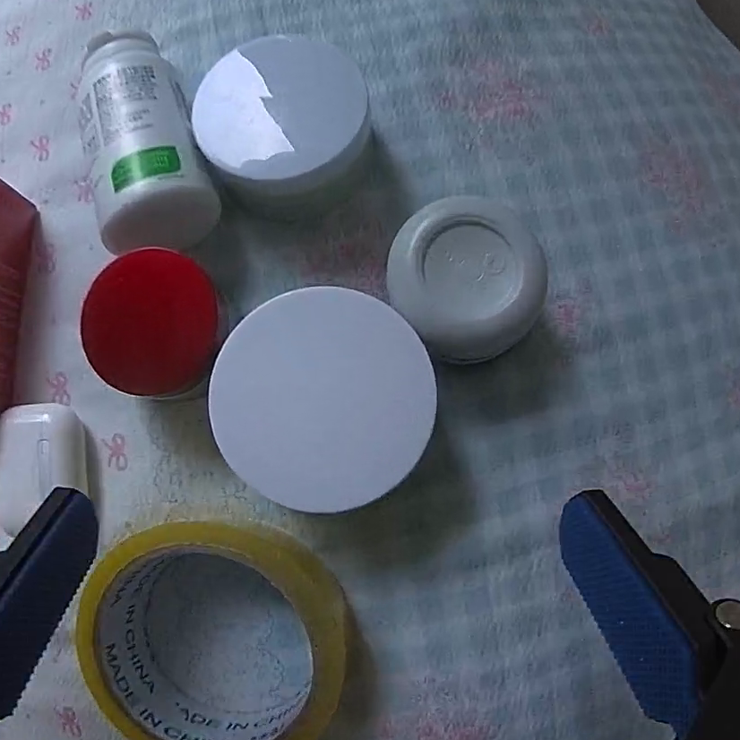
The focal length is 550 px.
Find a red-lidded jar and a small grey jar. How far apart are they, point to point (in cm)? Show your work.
Red-lidded jar: at (150, 318), depth: about 18.0 cm
Small grey jar: at (465, 276), depth: about 17.1 cm
Offset in the image plane: about 10.5 cm
Depth offset = 18.0 - 17.1 = 0.9 cm
Straight-line distance = sqrt(offset in the image plane^2 + depth offset^2) = sqrt(10.5^2 + 0.9^2) = 10.5 cm
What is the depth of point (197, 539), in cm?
16.4
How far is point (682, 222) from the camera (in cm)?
21.2
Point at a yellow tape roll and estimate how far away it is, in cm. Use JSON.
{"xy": [219, 644], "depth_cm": 18.8}
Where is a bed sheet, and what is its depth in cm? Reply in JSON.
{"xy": [592, 41], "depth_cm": 23.2}
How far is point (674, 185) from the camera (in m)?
0.216
